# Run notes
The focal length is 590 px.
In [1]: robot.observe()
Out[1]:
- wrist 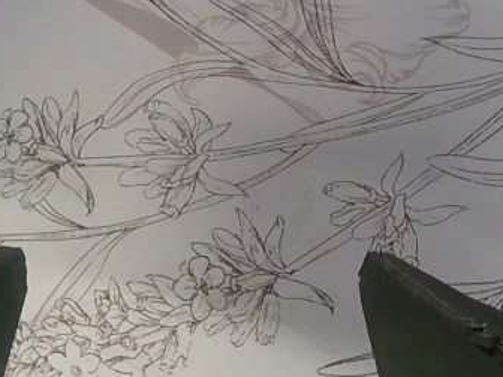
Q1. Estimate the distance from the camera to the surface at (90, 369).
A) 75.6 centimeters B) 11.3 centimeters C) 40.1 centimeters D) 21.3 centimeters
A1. D)

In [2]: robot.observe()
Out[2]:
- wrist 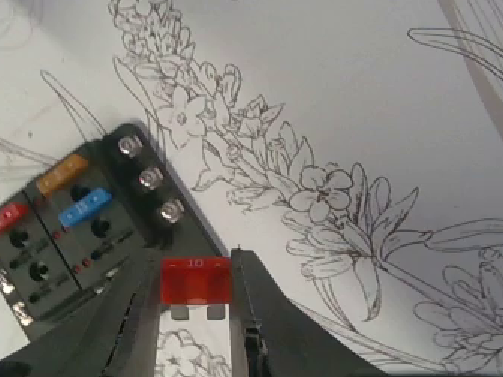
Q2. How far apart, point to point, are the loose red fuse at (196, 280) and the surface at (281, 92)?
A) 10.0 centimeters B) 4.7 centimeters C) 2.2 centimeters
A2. A)

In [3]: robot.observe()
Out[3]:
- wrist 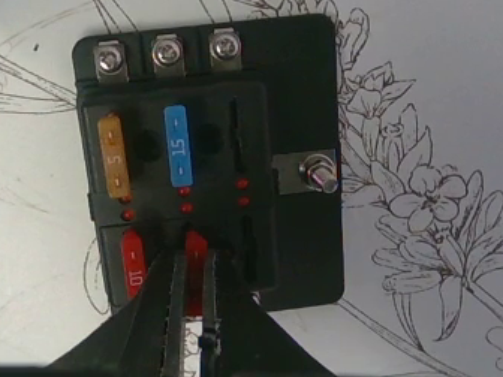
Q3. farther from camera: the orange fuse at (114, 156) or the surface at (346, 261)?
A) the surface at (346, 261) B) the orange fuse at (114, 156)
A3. A)

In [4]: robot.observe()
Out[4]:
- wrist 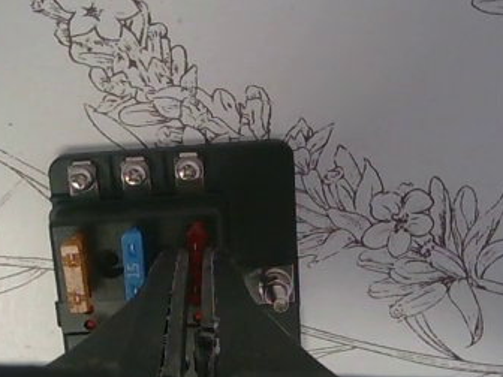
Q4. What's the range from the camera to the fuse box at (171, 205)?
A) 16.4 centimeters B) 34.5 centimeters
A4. A)

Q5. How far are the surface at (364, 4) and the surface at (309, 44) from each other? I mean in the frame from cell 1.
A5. 2.5 centimeters.

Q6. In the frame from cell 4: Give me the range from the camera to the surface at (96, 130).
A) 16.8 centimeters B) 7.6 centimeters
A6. A)

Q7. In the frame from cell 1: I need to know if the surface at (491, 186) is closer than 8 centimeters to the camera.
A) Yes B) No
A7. B)

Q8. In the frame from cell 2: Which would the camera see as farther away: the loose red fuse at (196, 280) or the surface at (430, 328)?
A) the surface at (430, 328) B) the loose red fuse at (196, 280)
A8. A)

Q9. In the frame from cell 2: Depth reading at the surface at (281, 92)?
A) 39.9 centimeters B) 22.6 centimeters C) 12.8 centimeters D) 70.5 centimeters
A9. B)

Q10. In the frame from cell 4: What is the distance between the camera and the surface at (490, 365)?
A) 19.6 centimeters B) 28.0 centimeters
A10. A)

